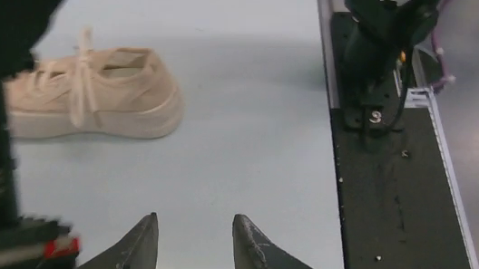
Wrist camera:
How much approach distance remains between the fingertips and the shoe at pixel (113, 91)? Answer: Approximately 22.7 cm.
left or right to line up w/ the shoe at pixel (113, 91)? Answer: Left.
